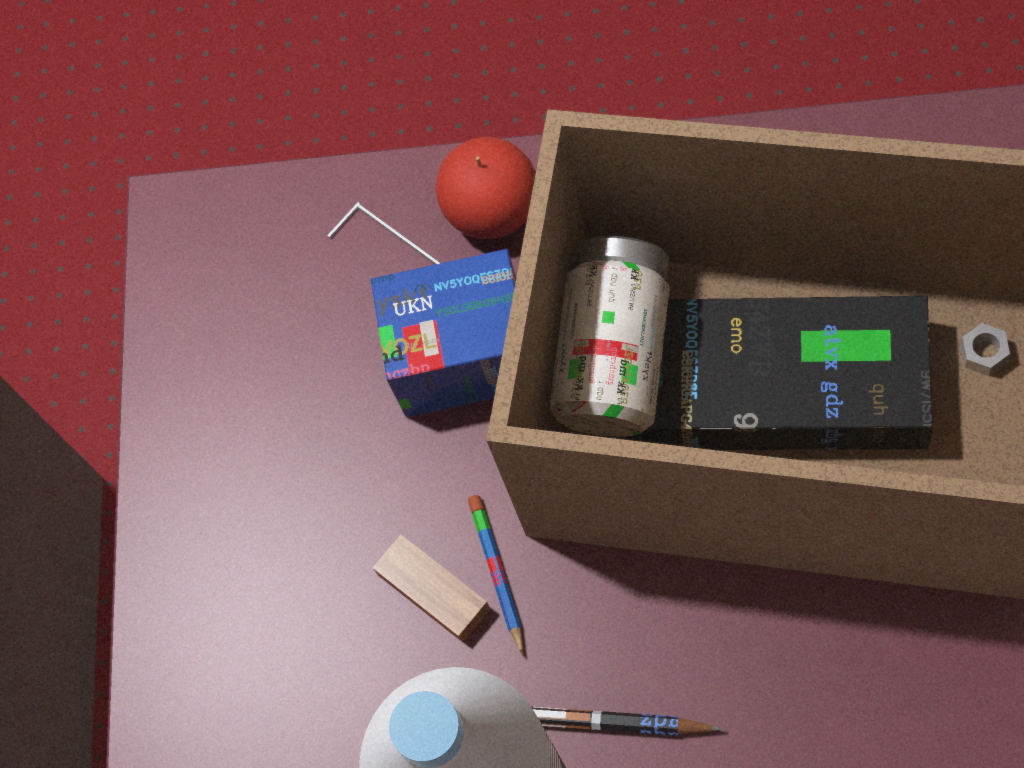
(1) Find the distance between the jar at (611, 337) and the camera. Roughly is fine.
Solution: I'd estimate 1097 millimeters.
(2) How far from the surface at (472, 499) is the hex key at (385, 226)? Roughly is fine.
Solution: My estimate is 202 millimeters.
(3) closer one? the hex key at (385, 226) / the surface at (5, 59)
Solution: The nearer one is the hex key at (385, 226).
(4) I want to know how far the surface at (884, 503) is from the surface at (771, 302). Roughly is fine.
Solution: It's about 200 millimeters.
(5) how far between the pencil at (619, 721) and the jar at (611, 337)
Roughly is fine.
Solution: My estimate is 222 millimeters.
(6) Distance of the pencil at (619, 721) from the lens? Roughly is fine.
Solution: The depth is 1109 millimeters.
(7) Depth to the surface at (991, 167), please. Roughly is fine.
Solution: Maybe 1039 millimeters.
